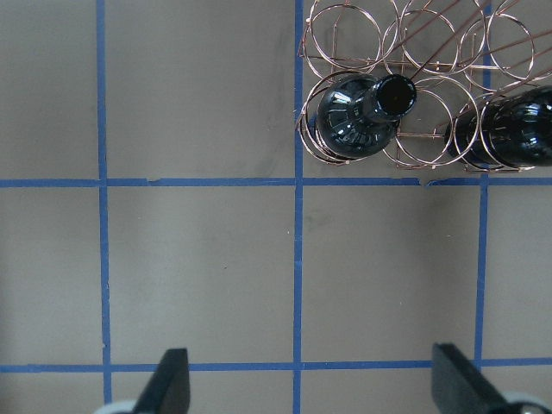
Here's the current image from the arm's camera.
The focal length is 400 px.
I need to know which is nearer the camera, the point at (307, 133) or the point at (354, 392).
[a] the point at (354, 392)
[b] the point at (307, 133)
b
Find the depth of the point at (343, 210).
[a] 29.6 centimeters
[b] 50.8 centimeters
b
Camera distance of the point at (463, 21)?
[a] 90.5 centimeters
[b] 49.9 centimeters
b
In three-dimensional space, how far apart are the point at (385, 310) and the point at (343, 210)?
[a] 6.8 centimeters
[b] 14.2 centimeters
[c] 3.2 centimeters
b
